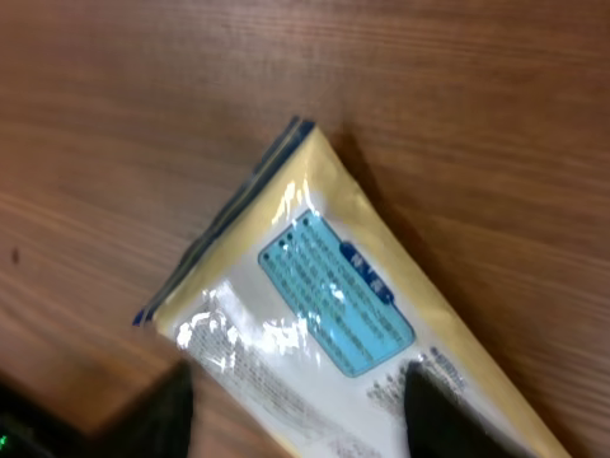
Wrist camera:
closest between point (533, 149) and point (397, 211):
point (533, 149)
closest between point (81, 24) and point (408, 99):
point (408, 99)
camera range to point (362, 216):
138 millimeters
